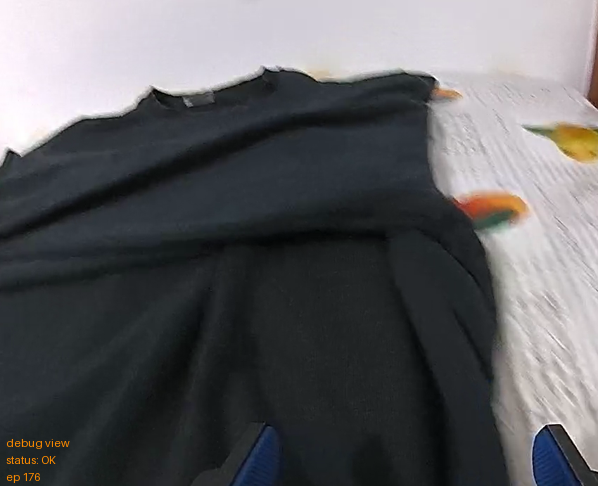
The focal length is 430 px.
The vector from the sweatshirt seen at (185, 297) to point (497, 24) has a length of 48.8 cm.
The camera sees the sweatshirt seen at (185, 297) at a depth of 22.9 cm.
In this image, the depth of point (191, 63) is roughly 55.1 cm.
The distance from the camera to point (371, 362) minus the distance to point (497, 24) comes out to -28.8 cm.
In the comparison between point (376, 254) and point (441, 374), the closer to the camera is point (441, 374).
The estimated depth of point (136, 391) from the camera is 18.1 cm.
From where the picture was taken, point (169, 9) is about 50.4 cm away.
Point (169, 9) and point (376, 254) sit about 47.7 cm from each other.
